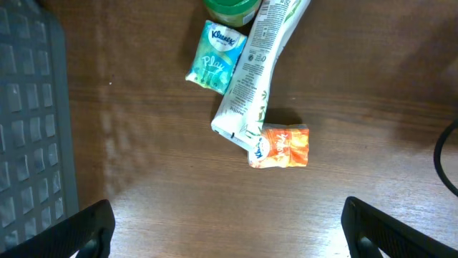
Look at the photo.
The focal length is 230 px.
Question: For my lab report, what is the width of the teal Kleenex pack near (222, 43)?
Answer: 1.8 in.

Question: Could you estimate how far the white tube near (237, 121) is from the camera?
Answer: 11.0 in.

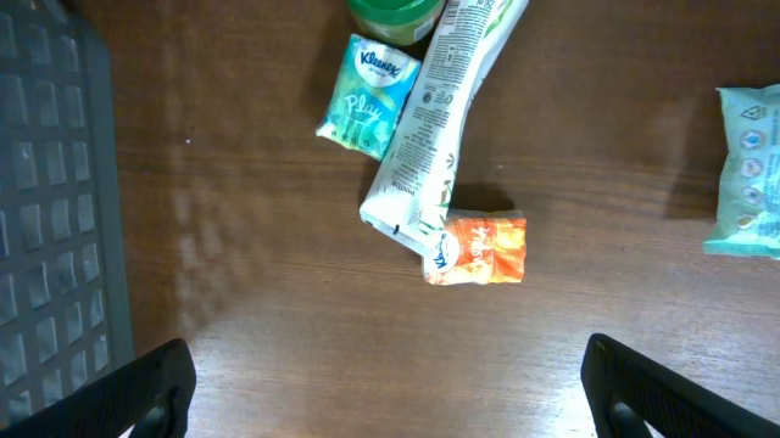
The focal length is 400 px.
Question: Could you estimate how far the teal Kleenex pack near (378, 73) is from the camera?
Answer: 10.5 in.

